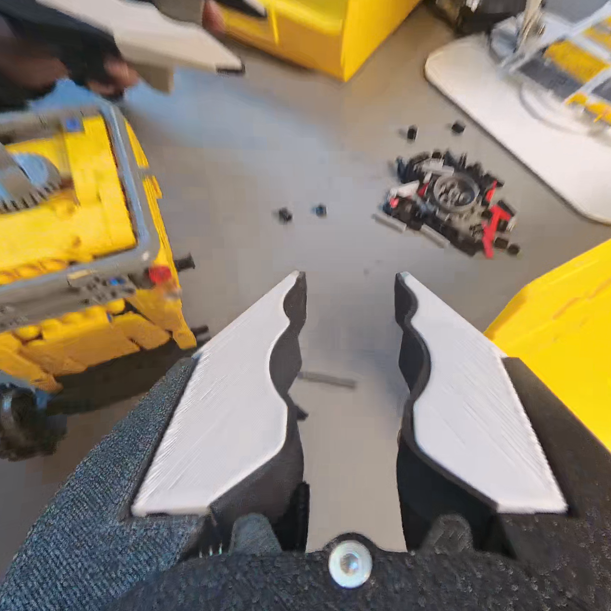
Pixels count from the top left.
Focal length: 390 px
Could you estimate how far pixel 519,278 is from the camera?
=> Estimated at 244 mm.
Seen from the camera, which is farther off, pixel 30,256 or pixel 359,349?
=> The more distant is pixel 359,349.
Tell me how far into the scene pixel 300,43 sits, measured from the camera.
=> 324 mm.
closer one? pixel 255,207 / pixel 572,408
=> Pixel 572,408, by the look of it.
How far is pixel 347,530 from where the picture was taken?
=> 191 mm from the camera.
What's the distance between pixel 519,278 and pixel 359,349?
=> They're about 120 mm apart.
